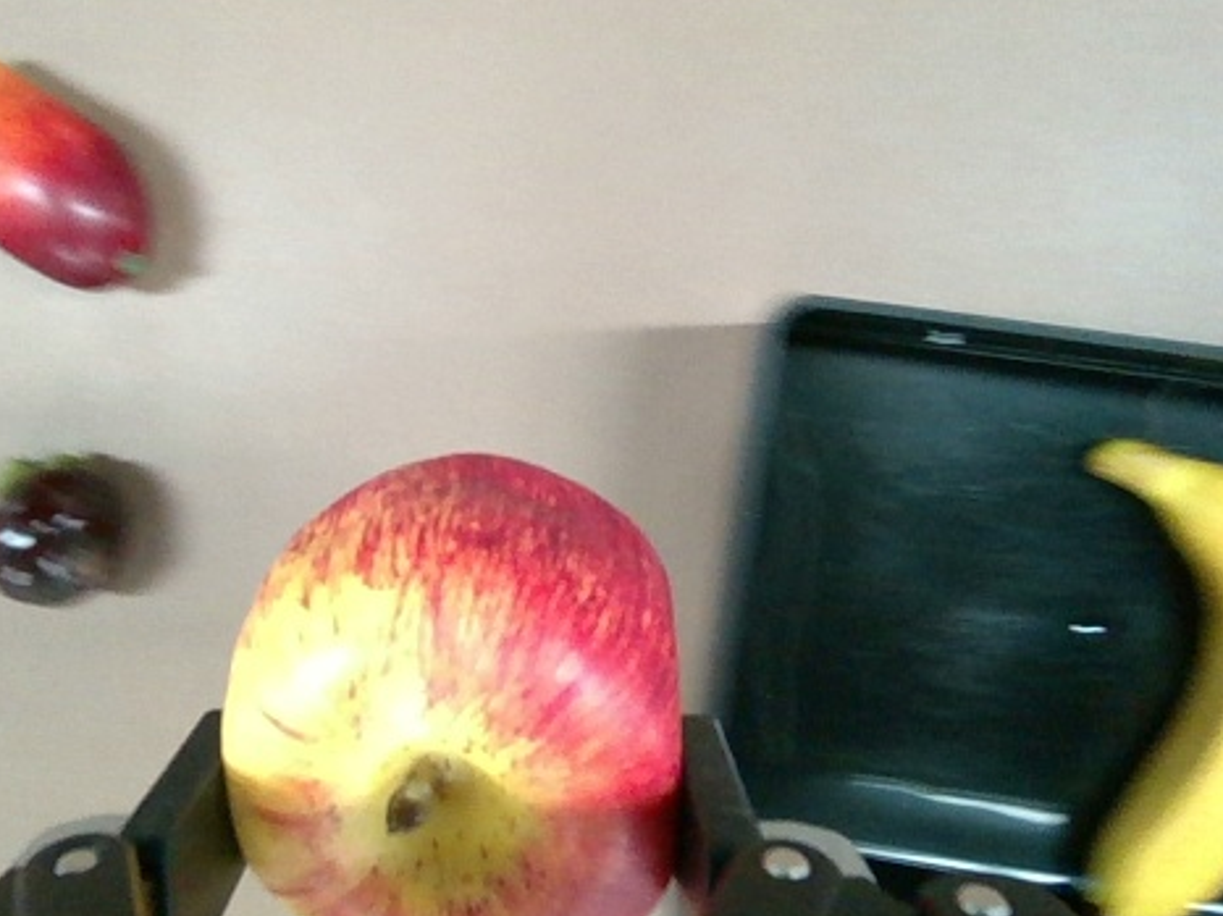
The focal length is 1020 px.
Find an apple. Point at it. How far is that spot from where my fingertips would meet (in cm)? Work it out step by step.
Where the fingertips would meet: pixel (458, 792), depth: about 16.4 cm
Apple: pixel (452, 717), depth: about 12.9 cm
Ahead = object depth - fingertip depth = 12.9 - 16.4 = -3.5 cm
Right of the fingertips: about 0.1 cm
Down from the fingertips: about -2.3 cm
Total distance = sqrt(ahead^2 + right^2 + down^2) = sqrt((-3.5)^2 + 0.1^2 + (-2.3)^2) = 4.2 cm
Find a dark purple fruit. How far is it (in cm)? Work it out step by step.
Pixel: (56, 515)
Opposite edges: (53, 460), (53, 604)
Span in pixels = 604 - 460 = 144 px
Real span: about 6.0 cm
Depth = focal length * real span / span in pixels = 1020 * 6.0 / 144 = 42.5 cm
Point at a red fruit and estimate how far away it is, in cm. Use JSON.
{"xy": [9, 158], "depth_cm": 39.0}
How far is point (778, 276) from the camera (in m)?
0.415
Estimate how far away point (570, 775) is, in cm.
13.1
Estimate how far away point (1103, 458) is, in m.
0.398
